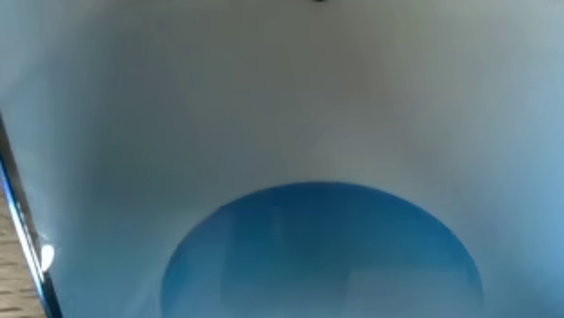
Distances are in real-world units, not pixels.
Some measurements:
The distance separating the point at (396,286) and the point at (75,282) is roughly 4.1 centimeters.
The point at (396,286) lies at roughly 7.4 centimeters from the camera.
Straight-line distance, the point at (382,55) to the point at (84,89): 3.2 centimeters.
